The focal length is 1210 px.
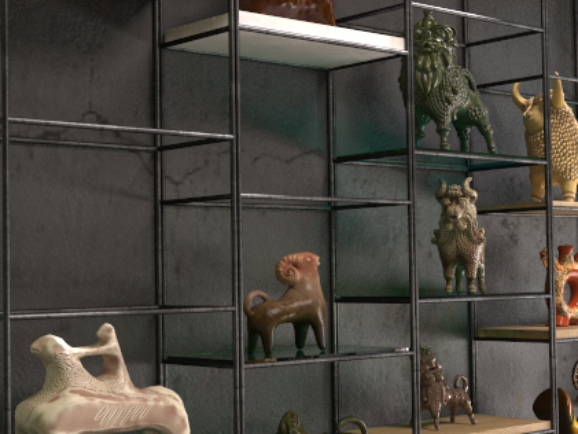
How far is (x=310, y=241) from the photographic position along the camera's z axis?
9.44 ft

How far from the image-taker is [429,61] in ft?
9.39

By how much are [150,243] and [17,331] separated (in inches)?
13.9

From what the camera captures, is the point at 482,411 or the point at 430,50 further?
the point at 482,411

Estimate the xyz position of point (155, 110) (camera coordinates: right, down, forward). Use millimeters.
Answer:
(-283, -227, 2600)

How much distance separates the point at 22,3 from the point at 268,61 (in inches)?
24.3

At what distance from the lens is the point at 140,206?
2.57 metres

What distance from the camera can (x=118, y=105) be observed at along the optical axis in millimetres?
2549

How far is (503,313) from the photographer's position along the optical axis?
332 cm

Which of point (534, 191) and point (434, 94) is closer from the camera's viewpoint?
point (434, 94)

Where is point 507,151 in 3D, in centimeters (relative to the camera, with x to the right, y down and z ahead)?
(61, -18, 336)

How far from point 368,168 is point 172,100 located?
1.97ft

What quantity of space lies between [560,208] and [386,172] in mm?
455

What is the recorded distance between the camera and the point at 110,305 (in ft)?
8.25

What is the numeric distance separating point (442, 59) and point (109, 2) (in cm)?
82

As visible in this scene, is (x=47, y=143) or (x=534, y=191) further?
(x=534, y=191)

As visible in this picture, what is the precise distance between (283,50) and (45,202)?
63 cm

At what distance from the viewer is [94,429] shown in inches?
88.0

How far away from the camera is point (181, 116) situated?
2.65 meters

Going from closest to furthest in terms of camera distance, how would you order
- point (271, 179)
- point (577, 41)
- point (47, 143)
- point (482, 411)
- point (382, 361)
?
1. point (47, 143)
2. point (271, 179)
3. point (382, 361)
4. point (482, 411)
5. point (577, 41)

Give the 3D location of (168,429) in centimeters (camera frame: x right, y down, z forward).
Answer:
(-23, 40, 233)

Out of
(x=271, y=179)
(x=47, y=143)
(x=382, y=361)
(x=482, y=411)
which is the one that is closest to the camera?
(x=47, y=143)

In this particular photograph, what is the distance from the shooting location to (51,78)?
8.04 ft
